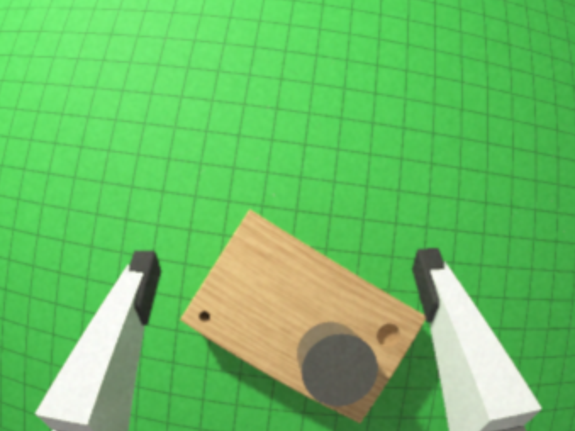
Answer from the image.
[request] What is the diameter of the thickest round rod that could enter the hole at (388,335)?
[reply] 13 mm
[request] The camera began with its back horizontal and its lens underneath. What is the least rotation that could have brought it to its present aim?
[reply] 6 deg
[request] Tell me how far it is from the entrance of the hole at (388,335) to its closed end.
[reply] 6 mm
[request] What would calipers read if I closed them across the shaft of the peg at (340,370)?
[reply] 34 mm
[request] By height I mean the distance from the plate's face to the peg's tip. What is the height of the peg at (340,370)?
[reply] 35 mm
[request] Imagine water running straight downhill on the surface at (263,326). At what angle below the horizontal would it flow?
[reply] 0 deg
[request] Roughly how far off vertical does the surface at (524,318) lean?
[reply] 90 deg
